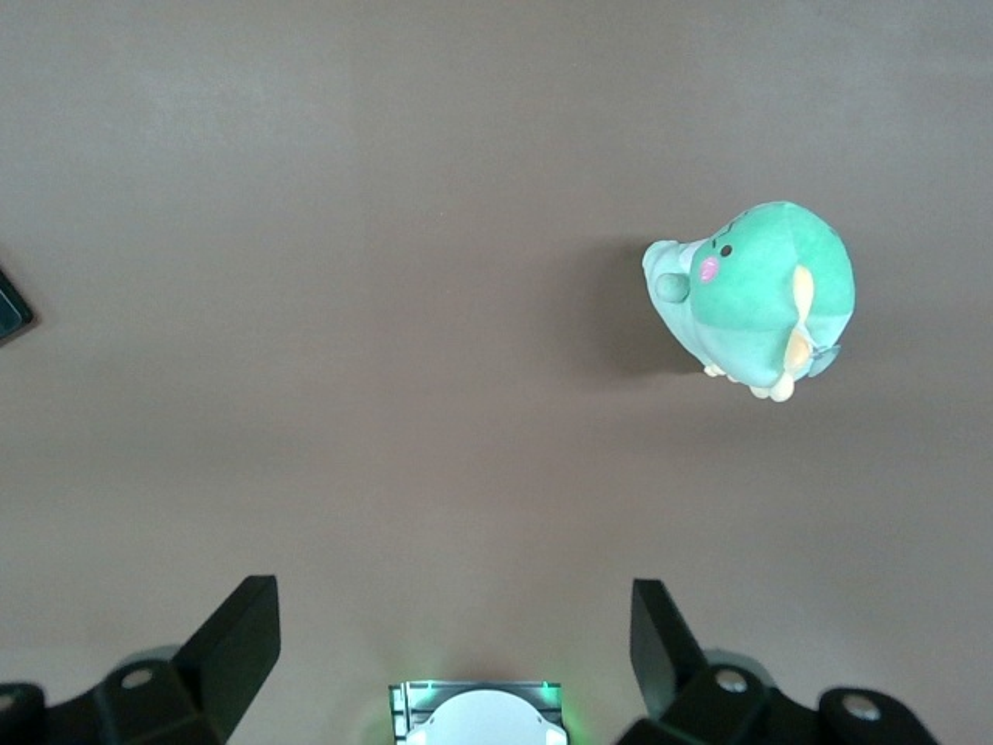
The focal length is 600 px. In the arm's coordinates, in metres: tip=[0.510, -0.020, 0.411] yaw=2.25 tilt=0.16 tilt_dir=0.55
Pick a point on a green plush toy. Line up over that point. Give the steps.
Green plush toy: pixel (756, 298)
Where the gripper would land: (492, 319)
Offset right in the image ≈ 0.172 m
Offset up in the image ≈ 0.043 m
Image right, in the arm's axes = (cos(yaw), sin(yaw)) = (cos(2.25), sin(2.25)) = (-0.628, 0.778)
Image up, in the arm's axes = (-sin(yaw), cos(yaw)) = (-0.778, -0.628)
Move = offset right · image right + offset up · image up = 0.172 · (-0.628, 0.778) + 0.043 · (-0.778, -0.628) = (-0.141, 0.107) m
Goal = tip + move = (0.510, -0.020) + (-0.141, 0.107) = (0.369, 0.087) m
Distance to move = √((-0.141)² + 0.107²) = 0.177 m
Lined up already (within 0.02 m)? 0.177 ≥ 0.02, so no
